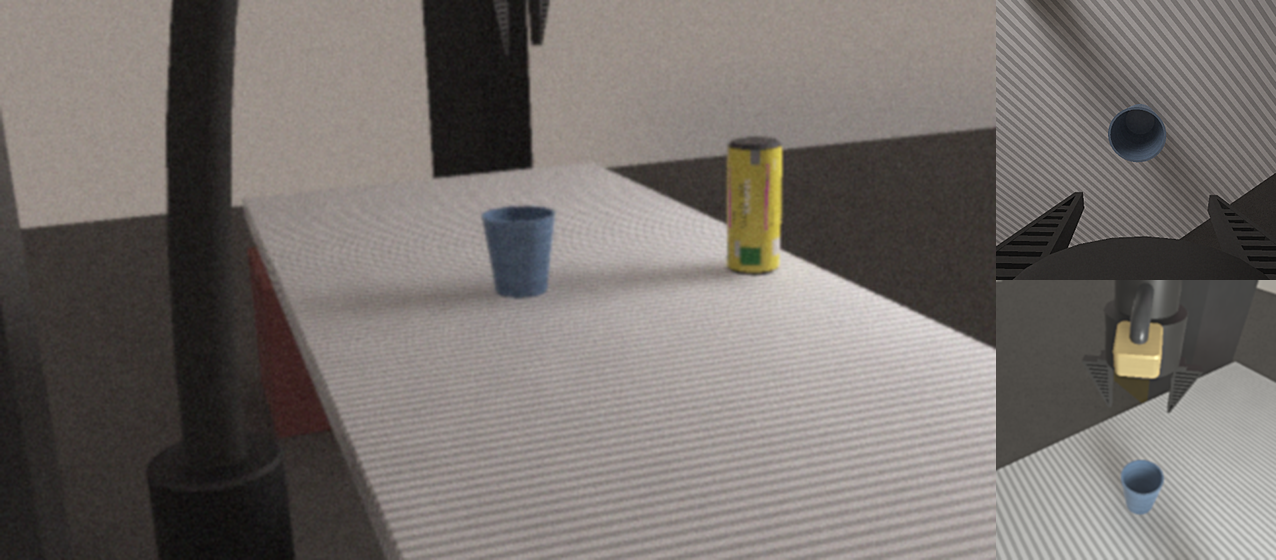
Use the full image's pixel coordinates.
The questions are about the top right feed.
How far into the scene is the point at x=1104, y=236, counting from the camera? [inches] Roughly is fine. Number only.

17

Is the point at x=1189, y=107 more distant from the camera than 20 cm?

Yep

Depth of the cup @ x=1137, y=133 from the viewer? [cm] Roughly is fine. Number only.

36

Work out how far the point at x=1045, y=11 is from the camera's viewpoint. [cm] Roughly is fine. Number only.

31

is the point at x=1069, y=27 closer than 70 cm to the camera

Yep

